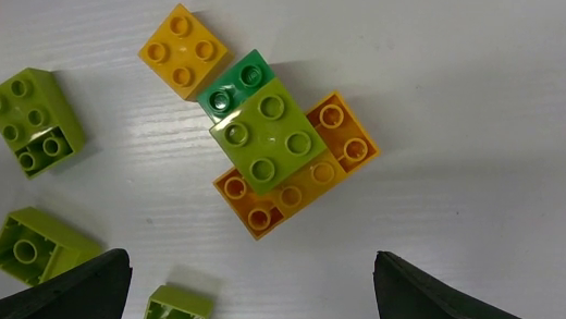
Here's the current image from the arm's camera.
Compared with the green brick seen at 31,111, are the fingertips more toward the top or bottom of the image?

bottom

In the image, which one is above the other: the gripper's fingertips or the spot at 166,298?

the gripper's fingertips

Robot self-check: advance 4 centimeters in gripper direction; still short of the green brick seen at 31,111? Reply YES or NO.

YES

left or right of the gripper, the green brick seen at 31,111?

left

